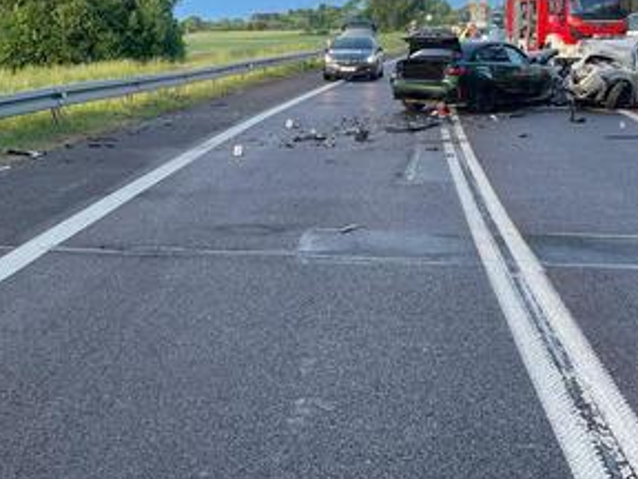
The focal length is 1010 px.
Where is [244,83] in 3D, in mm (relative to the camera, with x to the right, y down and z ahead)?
(-2439, -5139, 33114)

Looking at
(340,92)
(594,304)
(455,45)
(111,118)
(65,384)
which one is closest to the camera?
(65,384)

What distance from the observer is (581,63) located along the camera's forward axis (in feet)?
75.0

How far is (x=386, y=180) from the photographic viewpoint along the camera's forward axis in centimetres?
1177

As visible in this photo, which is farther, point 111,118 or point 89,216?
point 111,118

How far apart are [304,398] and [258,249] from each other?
3383mm

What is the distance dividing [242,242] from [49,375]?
338cm

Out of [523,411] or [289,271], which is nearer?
[523,411]

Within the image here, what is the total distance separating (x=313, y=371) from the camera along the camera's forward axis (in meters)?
5.00

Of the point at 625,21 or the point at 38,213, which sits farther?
the point at 625,21

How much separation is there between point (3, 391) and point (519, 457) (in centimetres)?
237

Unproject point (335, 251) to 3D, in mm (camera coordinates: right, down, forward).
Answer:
(128, 91, 7835)

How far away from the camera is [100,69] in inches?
1231

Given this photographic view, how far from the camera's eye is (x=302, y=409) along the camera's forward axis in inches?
177

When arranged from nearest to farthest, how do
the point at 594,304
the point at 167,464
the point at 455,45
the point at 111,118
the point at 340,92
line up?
the point at 167,464 < the point at 594,304 < the point at 111,118 < the point at 455,45 < the point at 340,92

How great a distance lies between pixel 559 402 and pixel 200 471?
66.3 inches

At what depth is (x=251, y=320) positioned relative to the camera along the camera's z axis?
590cm

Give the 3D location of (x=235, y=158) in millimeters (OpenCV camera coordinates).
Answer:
(-1130, -1104, 13736)

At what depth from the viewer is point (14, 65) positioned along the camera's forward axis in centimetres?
4112

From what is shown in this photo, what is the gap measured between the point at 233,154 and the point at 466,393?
32.5 ft

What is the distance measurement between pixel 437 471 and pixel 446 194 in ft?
23.4

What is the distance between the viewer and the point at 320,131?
17.5 metres

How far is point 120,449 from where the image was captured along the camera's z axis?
4.06m
